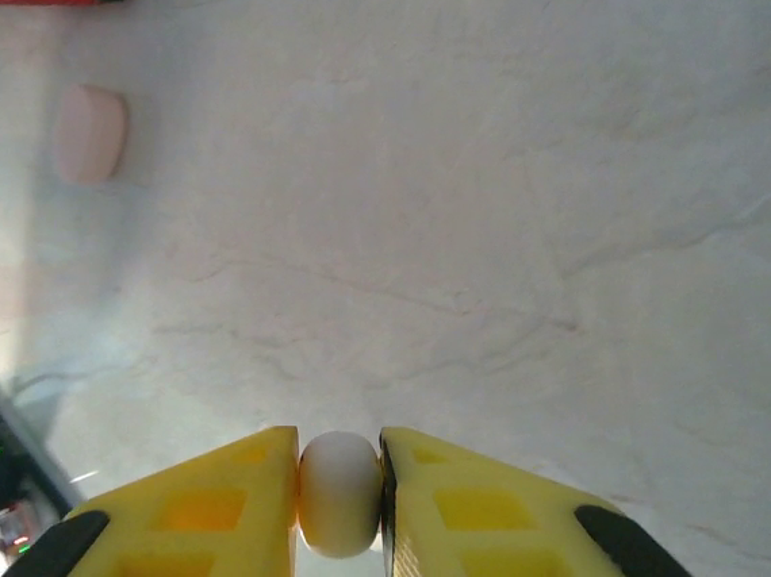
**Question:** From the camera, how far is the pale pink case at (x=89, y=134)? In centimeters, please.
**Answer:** Relative to the camera, the pale pink case at (x=89, y=134) sits at a depth of 29.3 cm.

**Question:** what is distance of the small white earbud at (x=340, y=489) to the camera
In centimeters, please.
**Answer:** The small white earbud at (x=340, y=489) appears at a camera distance of 8.3 cm.

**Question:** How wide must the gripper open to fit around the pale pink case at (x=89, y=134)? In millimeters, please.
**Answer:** The width across the pale pink case at (x=89, y=134) works out to 41 mm.

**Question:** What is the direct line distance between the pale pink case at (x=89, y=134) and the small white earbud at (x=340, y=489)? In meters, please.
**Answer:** A straight line from the pale pink case at (x=89, y=134) to the small white earbud at (x=340, y=489) would be 0.271 m long.

